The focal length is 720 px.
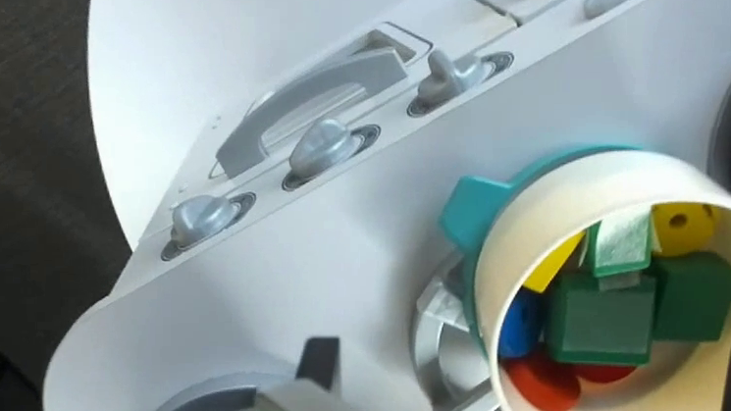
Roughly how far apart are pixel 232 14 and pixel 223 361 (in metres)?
0.464

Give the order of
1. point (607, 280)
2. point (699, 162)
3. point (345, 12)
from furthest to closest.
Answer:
point (345, 12) → point (699, 162) → point (607, 280)

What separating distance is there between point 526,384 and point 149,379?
0.614 feet

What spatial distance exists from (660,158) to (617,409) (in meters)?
0.116

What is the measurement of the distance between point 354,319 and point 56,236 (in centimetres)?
140.2

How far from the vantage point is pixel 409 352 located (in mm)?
363

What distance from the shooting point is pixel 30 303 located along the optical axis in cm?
164.8

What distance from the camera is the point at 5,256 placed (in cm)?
160.6

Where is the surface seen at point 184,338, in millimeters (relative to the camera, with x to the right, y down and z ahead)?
(-89, 66, 355)

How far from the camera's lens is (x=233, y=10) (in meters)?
0.735

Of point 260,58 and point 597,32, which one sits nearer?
point 597,32

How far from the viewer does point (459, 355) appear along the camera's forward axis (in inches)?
14.17

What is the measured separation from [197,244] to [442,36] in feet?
0.763

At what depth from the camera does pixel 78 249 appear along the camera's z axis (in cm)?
160.4

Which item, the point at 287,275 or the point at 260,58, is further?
the point at 260,58

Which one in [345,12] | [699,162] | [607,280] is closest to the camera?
[607,280]

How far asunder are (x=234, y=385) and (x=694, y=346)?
0.721ft

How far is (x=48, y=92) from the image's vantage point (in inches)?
58.41

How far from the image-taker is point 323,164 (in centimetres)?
35.8

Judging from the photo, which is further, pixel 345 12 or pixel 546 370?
pixel 345 12

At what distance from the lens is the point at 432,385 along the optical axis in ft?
1.189

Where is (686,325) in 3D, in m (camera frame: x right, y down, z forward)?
(0.134, 0.050, 0.292)

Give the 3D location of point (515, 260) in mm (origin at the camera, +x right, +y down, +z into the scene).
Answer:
(55, 20, 260)
